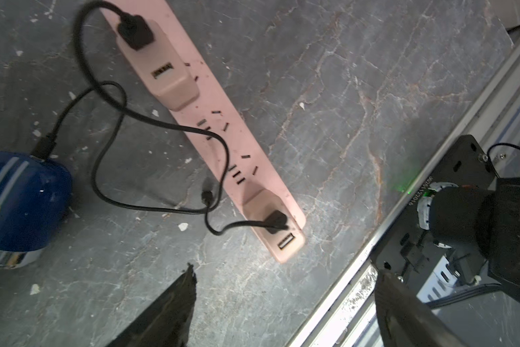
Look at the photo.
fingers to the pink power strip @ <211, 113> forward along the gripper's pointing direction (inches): 4.5
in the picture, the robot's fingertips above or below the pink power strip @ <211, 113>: below
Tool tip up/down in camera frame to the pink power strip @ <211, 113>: up
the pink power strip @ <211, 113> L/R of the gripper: left
